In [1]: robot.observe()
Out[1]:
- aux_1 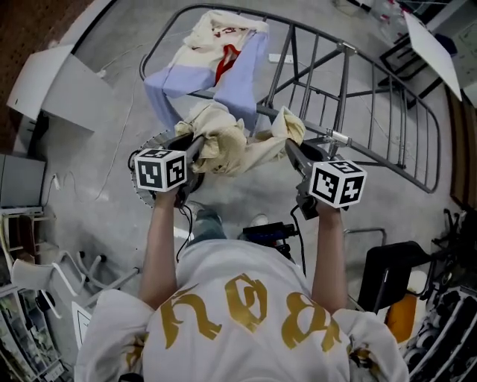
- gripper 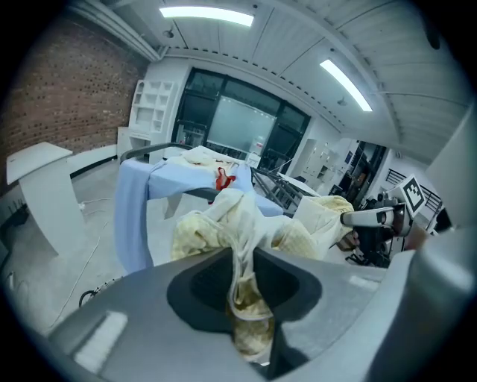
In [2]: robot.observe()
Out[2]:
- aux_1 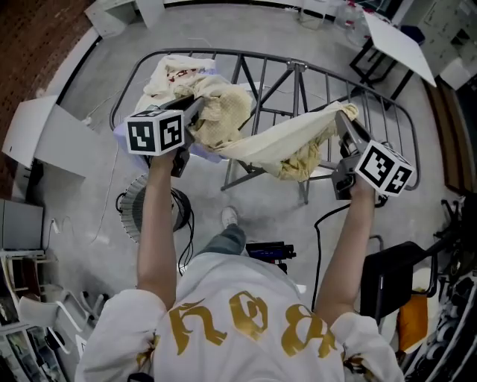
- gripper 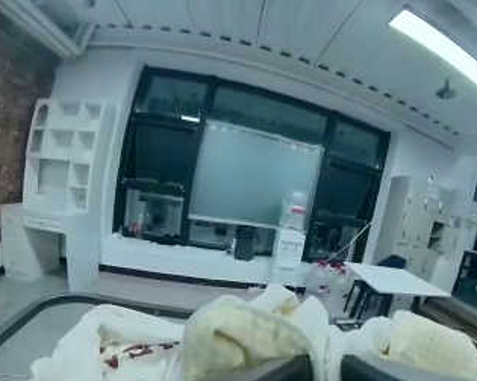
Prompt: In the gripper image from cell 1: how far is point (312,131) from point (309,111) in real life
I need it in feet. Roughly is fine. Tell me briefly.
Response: The distance is about 2 ft.

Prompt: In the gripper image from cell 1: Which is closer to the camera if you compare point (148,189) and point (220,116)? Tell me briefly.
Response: Point (148,189) is in front.

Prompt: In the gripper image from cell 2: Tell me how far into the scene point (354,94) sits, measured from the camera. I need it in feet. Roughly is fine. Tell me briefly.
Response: Roughly 9 ft.

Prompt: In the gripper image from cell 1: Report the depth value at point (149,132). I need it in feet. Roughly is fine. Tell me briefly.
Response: It's 6 ft away.

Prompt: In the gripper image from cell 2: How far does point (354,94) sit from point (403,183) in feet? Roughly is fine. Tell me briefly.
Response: Just about 4 ft.

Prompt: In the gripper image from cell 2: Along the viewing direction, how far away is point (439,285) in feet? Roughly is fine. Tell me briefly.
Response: 7 ft, roughly.

